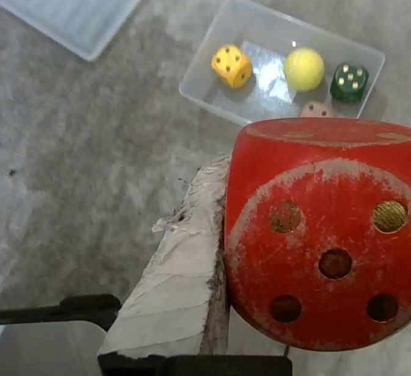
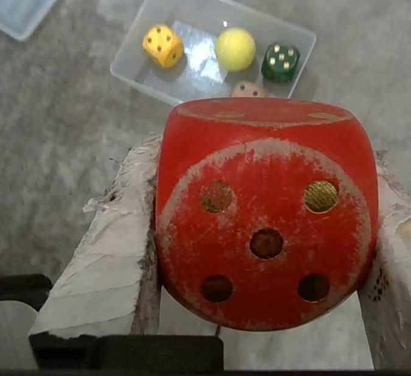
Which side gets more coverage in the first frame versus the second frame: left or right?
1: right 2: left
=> 2
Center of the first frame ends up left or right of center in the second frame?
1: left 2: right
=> 1
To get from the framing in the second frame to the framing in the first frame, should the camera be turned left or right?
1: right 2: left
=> 2
